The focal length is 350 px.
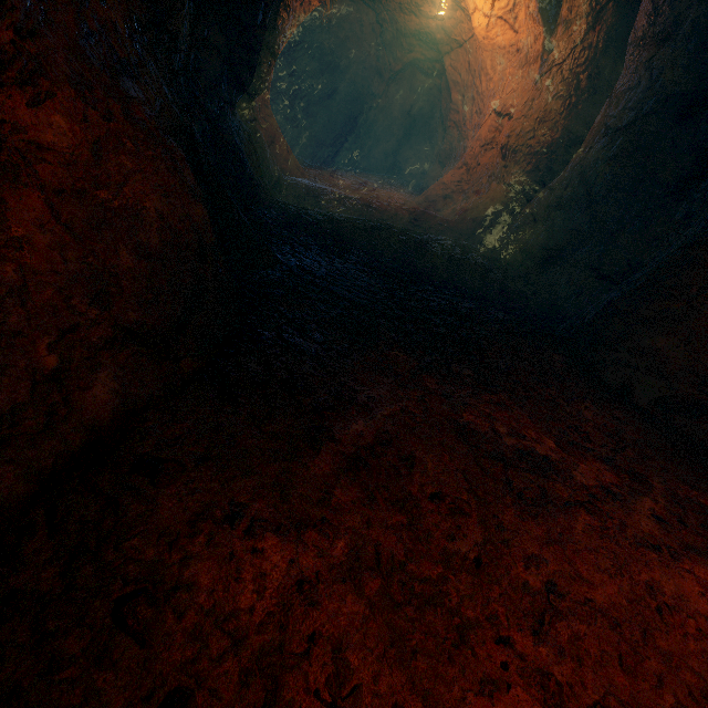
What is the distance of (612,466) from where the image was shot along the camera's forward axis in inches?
88.7

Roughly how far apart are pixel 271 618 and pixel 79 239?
4.84 feet

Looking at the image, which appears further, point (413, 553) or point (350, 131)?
point (350, 131)

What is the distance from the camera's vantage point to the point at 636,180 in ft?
14.8

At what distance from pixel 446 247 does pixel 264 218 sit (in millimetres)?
2666

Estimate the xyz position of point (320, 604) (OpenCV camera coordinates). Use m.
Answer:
(-0.11, 0.82, 1.16)

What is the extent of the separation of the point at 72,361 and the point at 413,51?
44.9ft

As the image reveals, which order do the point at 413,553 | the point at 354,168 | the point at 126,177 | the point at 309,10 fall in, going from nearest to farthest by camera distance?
the point at 413,553
the point at 126,177
the point at 309,10
the point at 354,168

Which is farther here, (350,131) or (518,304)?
(350,131)

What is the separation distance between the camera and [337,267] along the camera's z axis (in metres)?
3.98

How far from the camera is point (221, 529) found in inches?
48.8

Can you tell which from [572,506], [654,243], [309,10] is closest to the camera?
[572,506]

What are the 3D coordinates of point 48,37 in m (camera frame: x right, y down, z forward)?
(-1.11, -1.15, 1.28)

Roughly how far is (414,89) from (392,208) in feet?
26.2

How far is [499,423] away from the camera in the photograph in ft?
7.33

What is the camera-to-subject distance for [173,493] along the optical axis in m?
1.29

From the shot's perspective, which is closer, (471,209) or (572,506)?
(572,506)

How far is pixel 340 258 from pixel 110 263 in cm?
304

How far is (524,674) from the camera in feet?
3.85

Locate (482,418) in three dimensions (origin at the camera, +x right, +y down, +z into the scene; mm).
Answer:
(818, 411, 2246)

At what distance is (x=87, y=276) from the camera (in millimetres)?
1326

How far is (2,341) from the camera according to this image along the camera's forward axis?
1.07 m

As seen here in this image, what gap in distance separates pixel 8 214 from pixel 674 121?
6148mm
